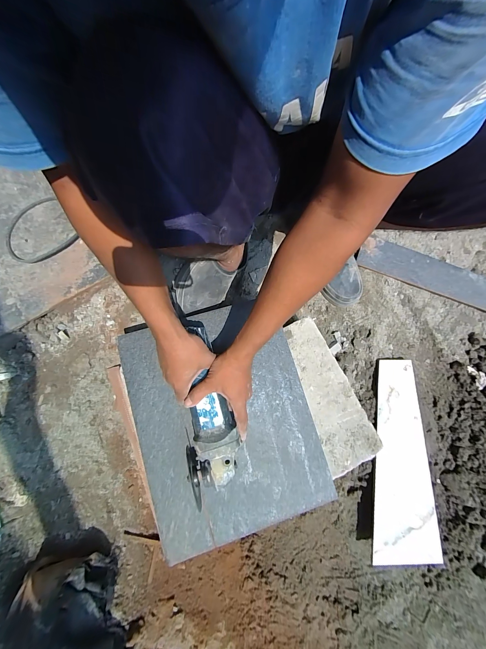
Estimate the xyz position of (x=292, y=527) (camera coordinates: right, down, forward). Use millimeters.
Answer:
(104, 429, 535)

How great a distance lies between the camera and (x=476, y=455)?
0.564 meters

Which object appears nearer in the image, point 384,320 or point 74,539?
point 74,539

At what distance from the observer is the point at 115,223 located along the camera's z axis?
0.302 metres

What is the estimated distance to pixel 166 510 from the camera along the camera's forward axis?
436 millimetres

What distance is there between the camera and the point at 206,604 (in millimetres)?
498

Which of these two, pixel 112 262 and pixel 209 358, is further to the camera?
pixel 209 358

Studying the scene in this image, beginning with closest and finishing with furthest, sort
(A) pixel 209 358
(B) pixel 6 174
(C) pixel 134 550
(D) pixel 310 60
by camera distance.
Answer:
1. (D) pixel 310 60
2. (A) pixel 209 358
3. (C) pixel 134 550
4. (B) pixel 6 174

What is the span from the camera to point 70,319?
1.805 ft

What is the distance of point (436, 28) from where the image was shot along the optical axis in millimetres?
145

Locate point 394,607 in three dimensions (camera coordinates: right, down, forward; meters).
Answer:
(0.316, 0.587, 0.527)

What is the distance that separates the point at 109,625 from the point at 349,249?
755 millimetres

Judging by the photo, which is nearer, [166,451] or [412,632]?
[166,451]

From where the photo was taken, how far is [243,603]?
50.6 centimetres

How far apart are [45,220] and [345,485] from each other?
34.76 inches

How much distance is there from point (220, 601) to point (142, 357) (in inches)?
20.00

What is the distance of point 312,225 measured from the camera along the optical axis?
11.44 inches

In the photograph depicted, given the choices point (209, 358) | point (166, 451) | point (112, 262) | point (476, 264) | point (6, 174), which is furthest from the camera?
point (476, 264)

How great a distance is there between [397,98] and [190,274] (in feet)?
1.444

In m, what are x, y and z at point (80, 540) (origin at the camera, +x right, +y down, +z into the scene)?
(-0.310, 0.409, 0.482)

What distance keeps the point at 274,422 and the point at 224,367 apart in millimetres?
169

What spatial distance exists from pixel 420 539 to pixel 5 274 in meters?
1.010

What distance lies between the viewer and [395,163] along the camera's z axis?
0.211 metres
